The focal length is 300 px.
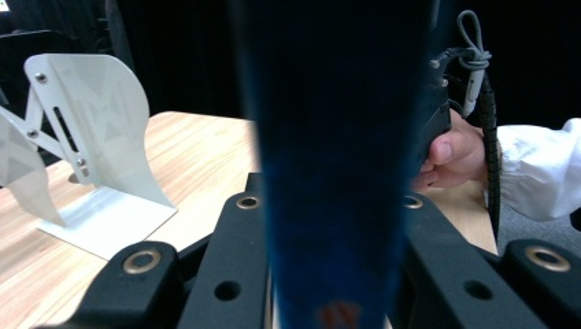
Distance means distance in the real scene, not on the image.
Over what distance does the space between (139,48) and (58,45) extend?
45.1 centimetres

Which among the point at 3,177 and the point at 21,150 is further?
the point at 3,177

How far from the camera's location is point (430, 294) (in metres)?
0.054

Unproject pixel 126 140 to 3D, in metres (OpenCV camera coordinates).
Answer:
(-0.178, -0.026, 0.322)

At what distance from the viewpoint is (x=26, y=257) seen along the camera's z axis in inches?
11.64

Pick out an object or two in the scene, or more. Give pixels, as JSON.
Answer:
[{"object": "dark blue cover", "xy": [336, 170]}]

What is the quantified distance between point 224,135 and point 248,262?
0.501 m

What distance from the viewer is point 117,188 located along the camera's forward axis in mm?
383

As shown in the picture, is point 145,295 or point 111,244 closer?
point 145,295

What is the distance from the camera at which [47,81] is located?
315mm

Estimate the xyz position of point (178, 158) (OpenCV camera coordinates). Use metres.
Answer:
(-0.177, -0.010, 0.469)

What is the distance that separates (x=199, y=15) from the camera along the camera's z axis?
124.3cm

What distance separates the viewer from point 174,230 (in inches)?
12.65

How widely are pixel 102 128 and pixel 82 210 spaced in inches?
4.20

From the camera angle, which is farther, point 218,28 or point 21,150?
point 218,28

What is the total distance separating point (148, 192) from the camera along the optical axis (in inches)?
13.98

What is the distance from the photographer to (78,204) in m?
0.367

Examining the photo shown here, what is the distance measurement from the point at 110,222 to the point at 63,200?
9.8 centimetres
